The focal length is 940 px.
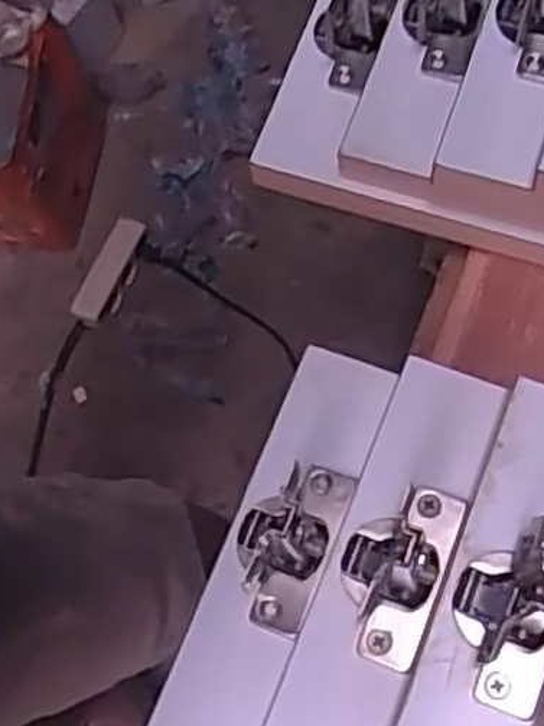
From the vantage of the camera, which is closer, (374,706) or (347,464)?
(374,706)

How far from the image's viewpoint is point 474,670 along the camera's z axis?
0.302 meters

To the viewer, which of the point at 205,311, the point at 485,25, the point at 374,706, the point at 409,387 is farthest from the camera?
the point at 205,311

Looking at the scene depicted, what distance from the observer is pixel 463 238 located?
417 millimetres

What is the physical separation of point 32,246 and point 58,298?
84mm

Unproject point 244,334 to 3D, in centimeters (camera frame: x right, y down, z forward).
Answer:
(-3.5, -3.9, 129.0)

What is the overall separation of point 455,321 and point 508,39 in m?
0.124

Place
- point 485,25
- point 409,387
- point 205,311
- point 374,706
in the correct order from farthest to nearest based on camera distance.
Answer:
point 205,311 → point 485,25 → point 409,387 → point 374,706

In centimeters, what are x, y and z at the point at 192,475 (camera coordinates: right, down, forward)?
(-10.3, 15.0, 126.4)

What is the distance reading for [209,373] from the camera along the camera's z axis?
1282 millimetres

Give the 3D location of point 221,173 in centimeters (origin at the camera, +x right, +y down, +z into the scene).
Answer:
(-7.0, -27.0, 136.8)

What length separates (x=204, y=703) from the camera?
34.7cm

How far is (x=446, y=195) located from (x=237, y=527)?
0.541ft

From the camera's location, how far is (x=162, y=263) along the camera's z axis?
4.415 ft

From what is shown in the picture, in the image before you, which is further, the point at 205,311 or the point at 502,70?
the point at 205,311

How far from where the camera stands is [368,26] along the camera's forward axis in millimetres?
429

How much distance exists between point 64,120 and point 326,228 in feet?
1.326

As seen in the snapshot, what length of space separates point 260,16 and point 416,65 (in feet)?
3.630

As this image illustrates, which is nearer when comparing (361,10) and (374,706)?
(374,706)

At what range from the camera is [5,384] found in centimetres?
133.8

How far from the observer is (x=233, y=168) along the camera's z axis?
1365mm

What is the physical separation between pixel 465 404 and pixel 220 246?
1022 mm

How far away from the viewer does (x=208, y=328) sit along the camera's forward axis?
130.5 centimetres
